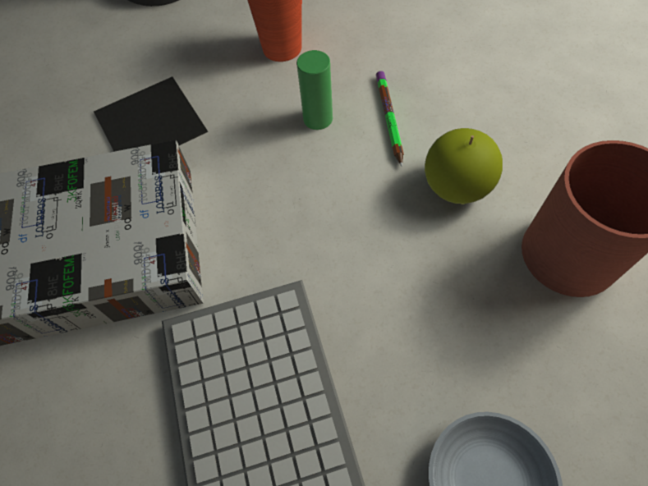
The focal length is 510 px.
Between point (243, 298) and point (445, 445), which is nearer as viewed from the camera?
point (445, 445)

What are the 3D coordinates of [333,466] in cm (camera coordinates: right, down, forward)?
(0.7, 16.9, 38.1)

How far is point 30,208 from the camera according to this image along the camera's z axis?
1.519 feet

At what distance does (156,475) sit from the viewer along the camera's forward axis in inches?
15.71

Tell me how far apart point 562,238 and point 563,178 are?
49mm

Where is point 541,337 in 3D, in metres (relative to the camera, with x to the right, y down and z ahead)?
(0.188, 0.082, 0.437)

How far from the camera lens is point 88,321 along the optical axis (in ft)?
1.474

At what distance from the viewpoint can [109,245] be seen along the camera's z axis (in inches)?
17.35

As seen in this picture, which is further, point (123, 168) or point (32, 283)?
point (123, 168)

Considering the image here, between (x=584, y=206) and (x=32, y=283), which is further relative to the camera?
(x=584, y=206)

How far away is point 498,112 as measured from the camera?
22.01 inches

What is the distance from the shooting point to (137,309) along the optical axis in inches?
17.64

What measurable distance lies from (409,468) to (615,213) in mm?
288

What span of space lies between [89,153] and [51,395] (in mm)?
264

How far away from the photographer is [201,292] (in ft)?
1.534

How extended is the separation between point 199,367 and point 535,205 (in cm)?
35.2

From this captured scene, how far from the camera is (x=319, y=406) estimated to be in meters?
0.402
